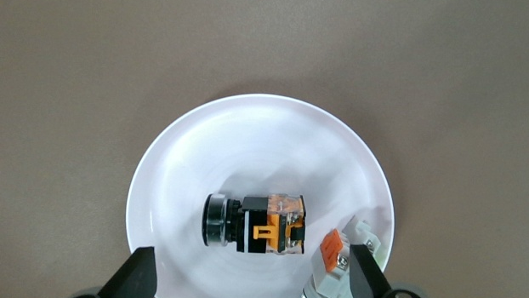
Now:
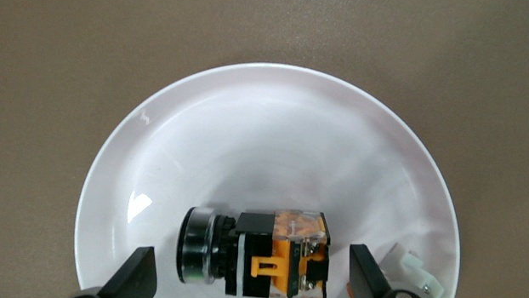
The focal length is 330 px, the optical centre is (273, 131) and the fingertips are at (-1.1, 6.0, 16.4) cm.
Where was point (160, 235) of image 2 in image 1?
[186, 214]
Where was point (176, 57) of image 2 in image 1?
[193, 85]
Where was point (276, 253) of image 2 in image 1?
[270, 223]
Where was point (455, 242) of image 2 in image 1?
[391, 213]
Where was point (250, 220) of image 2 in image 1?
[251, 201]
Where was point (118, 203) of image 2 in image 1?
[154, 192]
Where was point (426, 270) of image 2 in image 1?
[372, 232]
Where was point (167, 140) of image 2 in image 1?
[189, 147]
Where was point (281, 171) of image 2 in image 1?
[272, 166]
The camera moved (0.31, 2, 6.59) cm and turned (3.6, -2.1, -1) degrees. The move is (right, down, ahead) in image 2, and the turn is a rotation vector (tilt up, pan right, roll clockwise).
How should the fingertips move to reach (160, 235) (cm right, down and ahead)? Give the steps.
In image 1: (186, 214)
Lens distortion: small
Without the rotation = (186, 214) rotated by (-3.6, 2.1, 1) degrees = (196, 234)
Shift in x = 196 - 160 = 36 px
Pixels from centre = 196 - 273 = -77 px
Depth = (focal length * move right - pixels from centre * move ahead) / shift = (330 * 0.31 - (-77) * 6.59) / 36 = (102.3 - (-507.43)) / 36 = 609.73 / 36 = 16.9 cm
Right of the camera = (x - centre x) * depth / focal length = (160 - 273) * 16.9 / 330 = -5.8 cm
Down from the camera = (y - centre y) * depth / focal length = (235 - 131) * 16.9 / 330 = 5.3 cm
Offset = (right, down, depth) - fingertips = (-5.8, 5.3, 16.9) - (-1.1, 6.0, 16.4) = (-4.7, -0.7, 0.5) cm
Would closing now pinch that exact spot? maybe
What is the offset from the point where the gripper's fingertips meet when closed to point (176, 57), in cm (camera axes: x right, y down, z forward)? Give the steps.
In image 1: (193, 85)
Lens distortion: small
Without the rotation = (193, 85) rotated by (-3.6, 2.1, 1) degrees = (207, 105)
Shift in y = 105 - 57 = 48 px
Pixels from centre = 105 - 131 = -26 px
Depth = (focal length * move down - pixels from centre * move ahead) / shift = (330 * 2 - (-26) * 6.59) / 48 = (660 - (-171.34)) / 48 = 831.34 / 48 = 17.3 cm
Right of the camera = (x - centre x) * depth / focal length = (176 - 273) * 17.3 / 330 = -5.1 cm
Down from the camera = (y - centre y) * depth / focal length = (57 - 131) * 17.3 / 330 = -3.9 cm
Offset = (right, down, depth) - fingertips = (-5.1, -3.9, 17.3) - (-1.1, 6.0, 16.4) = (-4.0, -9.9, 0.9) cm
Would closing now pinch that exact spot? no
